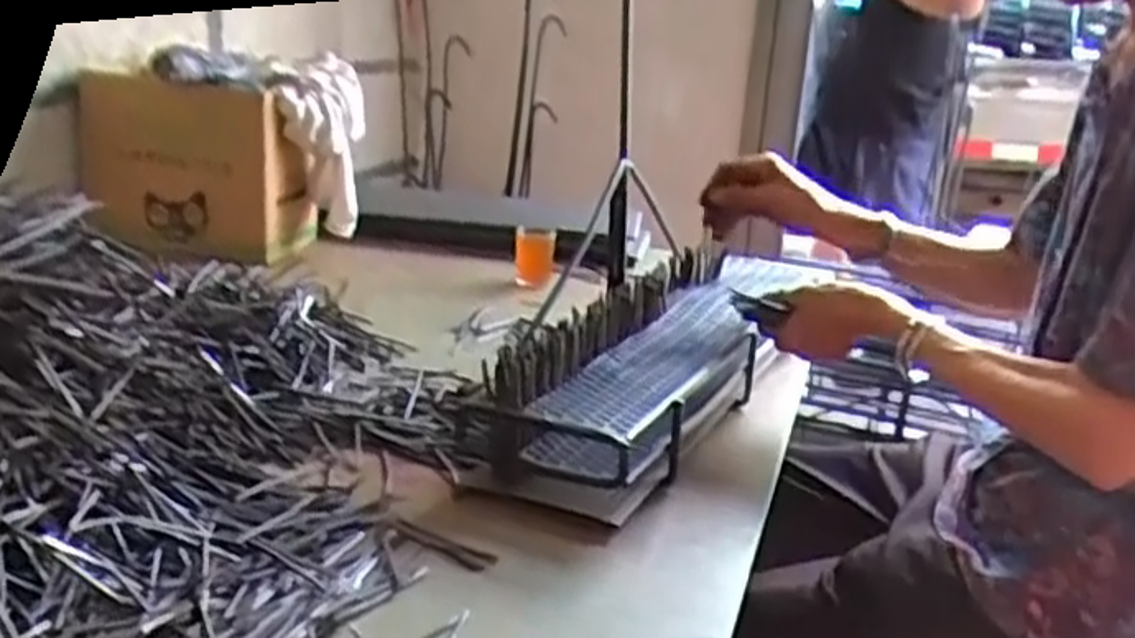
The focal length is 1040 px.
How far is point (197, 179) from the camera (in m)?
1.432
